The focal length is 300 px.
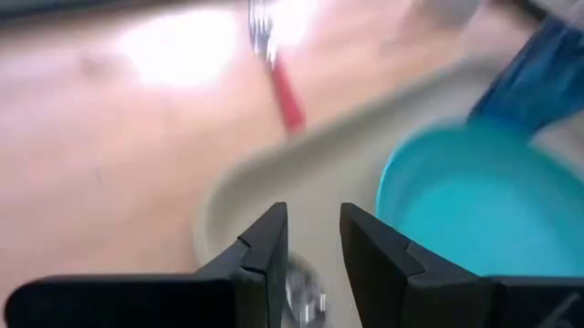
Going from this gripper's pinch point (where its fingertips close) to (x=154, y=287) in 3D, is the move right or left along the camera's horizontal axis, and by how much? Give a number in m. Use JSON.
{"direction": "left", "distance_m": 0.027}

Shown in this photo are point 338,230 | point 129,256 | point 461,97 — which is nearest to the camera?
point 129,256

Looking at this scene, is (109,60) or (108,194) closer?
(108,194)

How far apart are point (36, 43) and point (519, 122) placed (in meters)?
0.48

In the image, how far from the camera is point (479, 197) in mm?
285

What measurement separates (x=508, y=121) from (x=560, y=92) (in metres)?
0.05

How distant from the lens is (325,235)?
245 millimetres

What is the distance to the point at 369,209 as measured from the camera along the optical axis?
0.875ft

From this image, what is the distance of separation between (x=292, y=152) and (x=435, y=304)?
0.23 m

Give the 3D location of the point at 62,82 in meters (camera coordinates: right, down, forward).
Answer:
(-0.209, -0.076, 0.264)

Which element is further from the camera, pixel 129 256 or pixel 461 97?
pixel 461 97

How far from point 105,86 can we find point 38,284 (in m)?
0.29

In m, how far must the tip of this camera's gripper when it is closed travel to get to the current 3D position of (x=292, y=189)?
0.15

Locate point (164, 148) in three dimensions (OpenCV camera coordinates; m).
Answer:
(-0.111, -0.016, 0.254)

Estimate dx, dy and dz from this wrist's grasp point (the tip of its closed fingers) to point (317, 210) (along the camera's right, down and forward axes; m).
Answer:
(0.010, 0.019, 0.145)

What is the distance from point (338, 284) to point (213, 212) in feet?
0.37

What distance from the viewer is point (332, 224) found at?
0.25m

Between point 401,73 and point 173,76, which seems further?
point 401,73

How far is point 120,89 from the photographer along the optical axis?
0.27 meters

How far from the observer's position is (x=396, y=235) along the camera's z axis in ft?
0.26

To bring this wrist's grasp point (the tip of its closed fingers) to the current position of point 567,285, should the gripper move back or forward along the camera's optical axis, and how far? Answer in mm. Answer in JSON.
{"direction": "back", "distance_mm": 74}

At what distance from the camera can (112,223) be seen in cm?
21.4

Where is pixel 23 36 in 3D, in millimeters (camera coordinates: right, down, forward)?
(-257, -123, 278)

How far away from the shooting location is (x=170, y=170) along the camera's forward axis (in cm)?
24.4

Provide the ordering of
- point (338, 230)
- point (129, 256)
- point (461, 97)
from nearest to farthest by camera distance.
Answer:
point (129, 256) → point (338, 230) → point (461, 97)

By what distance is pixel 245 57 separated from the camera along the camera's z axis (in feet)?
1.08

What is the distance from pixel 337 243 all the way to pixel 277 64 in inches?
8.26
